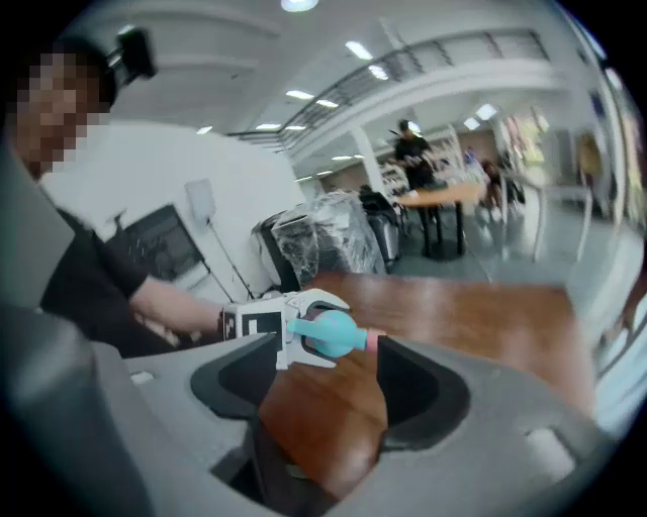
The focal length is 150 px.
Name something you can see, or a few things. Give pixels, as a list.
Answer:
- bottle (330, 333)

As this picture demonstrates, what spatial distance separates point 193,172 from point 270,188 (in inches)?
43.52

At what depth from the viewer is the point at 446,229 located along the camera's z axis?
2.026 m

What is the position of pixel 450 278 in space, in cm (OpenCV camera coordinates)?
(124.8, 19.2, 127.1)

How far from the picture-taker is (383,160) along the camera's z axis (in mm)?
3307

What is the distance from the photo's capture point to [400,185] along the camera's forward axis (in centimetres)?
314.6

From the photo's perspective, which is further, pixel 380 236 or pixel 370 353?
pixel 380 236

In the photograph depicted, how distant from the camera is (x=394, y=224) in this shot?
5.411 ft

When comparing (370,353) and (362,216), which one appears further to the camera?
(362,216)

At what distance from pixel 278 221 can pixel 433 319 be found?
105.4cm

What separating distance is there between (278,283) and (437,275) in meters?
1.811

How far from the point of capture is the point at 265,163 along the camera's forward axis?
2.122m

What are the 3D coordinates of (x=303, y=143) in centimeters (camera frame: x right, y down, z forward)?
(-58.6, -315.2, 357.8)

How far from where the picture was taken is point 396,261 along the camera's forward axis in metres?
1.844

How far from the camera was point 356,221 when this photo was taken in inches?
41.08

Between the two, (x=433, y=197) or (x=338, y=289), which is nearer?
(x=338, y=289)

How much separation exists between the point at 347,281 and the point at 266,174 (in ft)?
7.540

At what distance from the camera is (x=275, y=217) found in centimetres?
152.5
